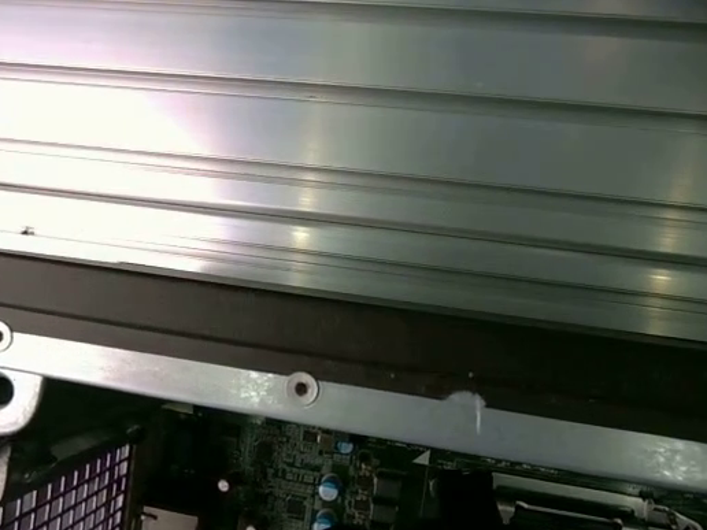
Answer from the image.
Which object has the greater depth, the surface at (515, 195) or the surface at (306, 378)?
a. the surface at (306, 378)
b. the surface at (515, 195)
b.
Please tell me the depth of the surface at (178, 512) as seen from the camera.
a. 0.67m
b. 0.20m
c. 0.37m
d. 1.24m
b.
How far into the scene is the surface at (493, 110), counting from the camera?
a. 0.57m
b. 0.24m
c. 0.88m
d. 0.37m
b.
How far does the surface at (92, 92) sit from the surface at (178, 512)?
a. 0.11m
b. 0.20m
b.
